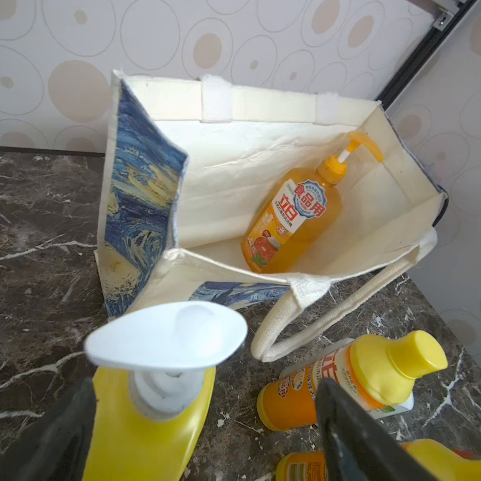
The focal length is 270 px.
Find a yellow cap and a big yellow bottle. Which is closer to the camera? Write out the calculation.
Yellow cap: pixel (388, 363), depth ≈ 21.7 cm
Big yellow bottle: pixel (302, 204), depth ≈ 38.9 cm
Compare the depths: 21.7 < 38.9
Answer: yellow cap
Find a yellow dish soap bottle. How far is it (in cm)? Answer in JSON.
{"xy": [158, 351], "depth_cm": 8.8}
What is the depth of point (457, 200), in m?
0.643
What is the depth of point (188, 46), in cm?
50.0
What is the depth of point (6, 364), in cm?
30.6
